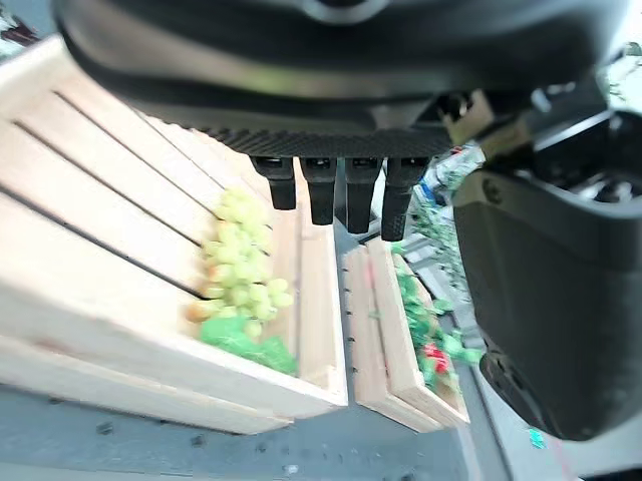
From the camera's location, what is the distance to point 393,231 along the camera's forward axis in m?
0.157

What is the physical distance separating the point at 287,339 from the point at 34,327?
0.831 ft

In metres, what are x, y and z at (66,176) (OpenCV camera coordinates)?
(-0.261, -0.072, 0.294)

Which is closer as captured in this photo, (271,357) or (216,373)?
(216,373)

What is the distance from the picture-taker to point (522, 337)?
73 mm

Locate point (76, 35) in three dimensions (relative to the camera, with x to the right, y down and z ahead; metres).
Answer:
(-0.042, -0.035, 0.048)

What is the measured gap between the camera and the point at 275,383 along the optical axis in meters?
0.248

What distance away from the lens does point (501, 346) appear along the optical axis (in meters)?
0.081

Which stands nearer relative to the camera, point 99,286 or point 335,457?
point 99,286

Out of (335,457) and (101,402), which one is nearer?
(101,402)

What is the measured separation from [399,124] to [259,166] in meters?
0.063

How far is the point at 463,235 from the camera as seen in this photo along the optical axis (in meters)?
0.077

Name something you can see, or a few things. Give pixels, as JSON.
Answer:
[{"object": "grapes", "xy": [239, 263]}]

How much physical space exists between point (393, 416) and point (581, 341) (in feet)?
2.166

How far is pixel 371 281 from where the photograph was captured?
0.708m

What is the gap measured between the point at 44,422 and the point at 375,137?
298 millimetres

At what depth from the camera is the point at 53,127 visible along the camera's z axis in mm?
301

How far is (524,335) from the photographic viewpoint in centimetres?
7.2
